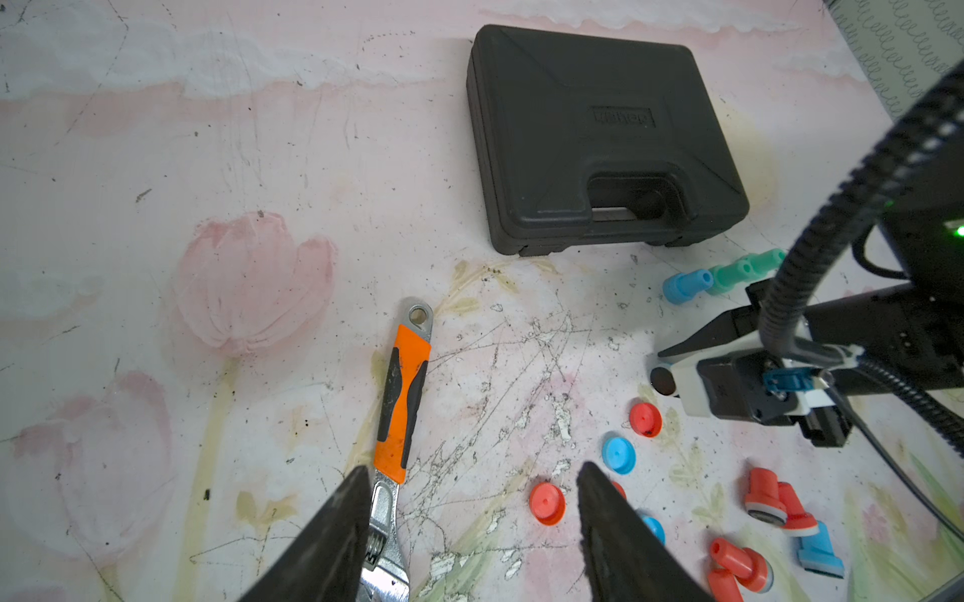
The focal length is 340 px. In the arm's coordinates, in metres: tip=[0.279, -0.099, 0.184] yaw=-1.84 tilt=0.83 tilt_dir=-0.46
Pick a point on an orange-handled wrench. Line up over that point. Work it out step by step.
Orange-handled wrench: pixel (401, 413)
Spot straight below the gripper: (429, 446)
Error right in the image ≈ -0.021 m
Error up in the image ≈ 0.021 m
Image right, in the arm's axes = (cos(yaw), sin(yaw)) = (cos(-1.84), sin(-1.84)) = (-0.266, -0.964)
Image up, in the arm's axes = (-sin(yaw), cos(yaw)) = (0.964, -0.266)
Move = error right × image right + error up × image up = -0.021 × (-0.266, -0.964) + 0.021 × (0.964, -0.266) = (0.026, 0.015) m
Target = tip + move = (0.279, -0.099) + (0.026, 0.015) = (0.305, -0.084) m
Distance to move = √(0.026² + 0.015²) = 0.030 m
Lined up before moving (within 0.02 m)? 0.030 ≥ 0.02, so no
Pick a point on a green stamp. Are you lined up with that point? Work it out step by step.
Green stamp: pixel (732, 274)
Spot straight below the gripper: (429, 446)
Error right in the image ≈ 0.279 m
Error up in the image ≈ 0.137 m
Image right, in the arm's axes = (cos(yaw), sin(yaw)) = (cos(-1.84), sin(-1.84)) = (-0.266, -0.964)
Image up, in the arm's axes = (-sin(yaw), cos(yaw)) = (0.964, -0.266)
Move = error right × image right + error up × image up = 0.279 × (-0.266, -0.964) + 0.137 × (0.964, -0.266) = (0.058, -0.305) m
Target = tip + move = (0.279, -0.099) + (0.058, -0.305) = (0.337, -0.404) m
Distance to move = √(0.058² + (-0.305)²) = 0.310 m
Lined up (within 0.02 m)? 0.310 ≥ 0.02, so no
